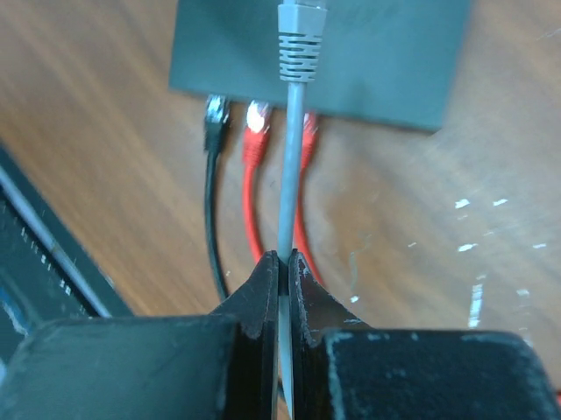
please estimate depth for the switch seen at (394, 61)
172 mm

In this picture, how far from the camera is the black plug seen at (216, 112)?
214 mm

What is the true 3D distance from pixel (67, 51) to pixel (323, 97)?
206 mm

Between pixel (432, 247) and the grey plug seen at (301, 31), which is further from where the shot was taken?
pixel (432, 247)

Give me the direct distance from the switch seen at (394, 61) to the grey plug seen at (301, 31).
89 mm

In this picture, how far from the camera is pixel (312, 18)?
101 mm

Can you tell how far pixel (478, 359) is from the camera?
32 mm

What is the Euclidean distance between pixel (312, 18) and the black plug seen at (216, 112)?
124 mm

